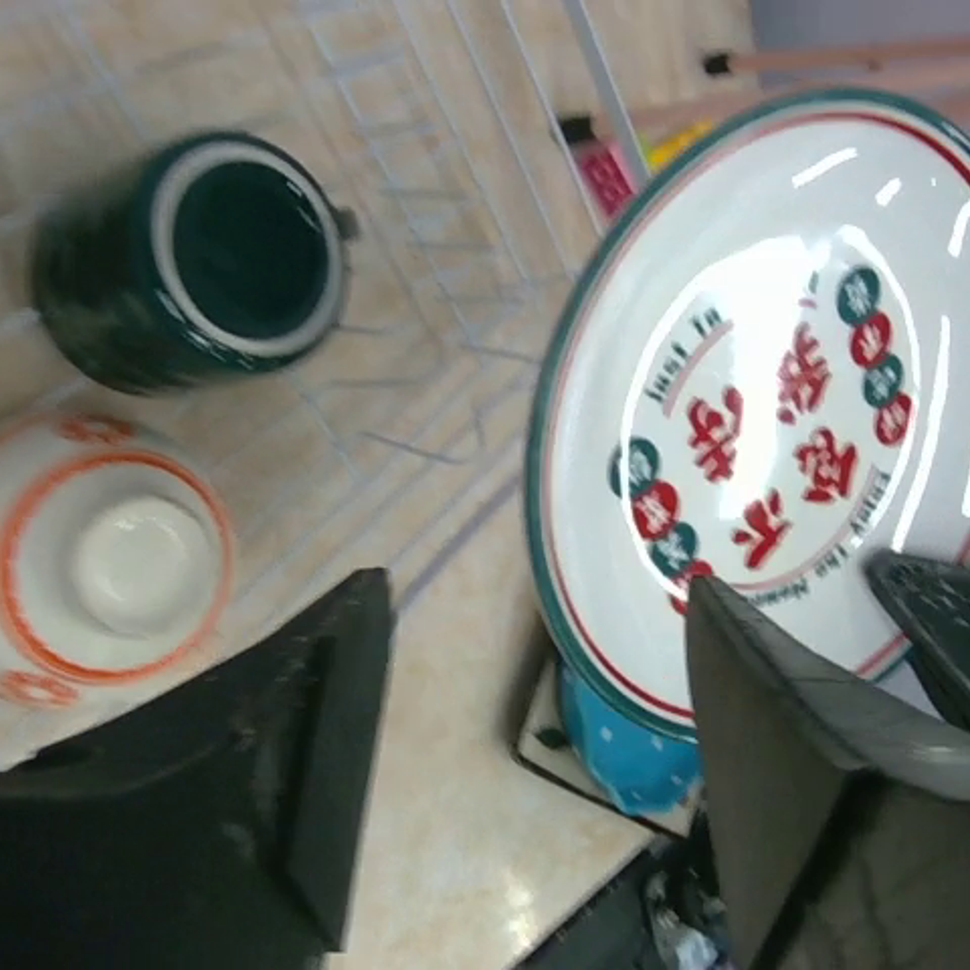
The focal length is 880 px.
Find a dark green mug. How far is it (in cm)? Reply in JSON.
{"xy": [186, 261], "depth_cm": 27.6}
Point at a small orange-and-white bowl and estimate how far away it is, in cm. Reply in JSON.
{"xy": [67, 554], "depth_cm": 27.8}
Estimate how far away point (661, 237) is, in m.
0.219
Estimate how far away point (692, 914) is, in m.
0.647
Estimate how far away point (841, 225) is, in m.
0.258
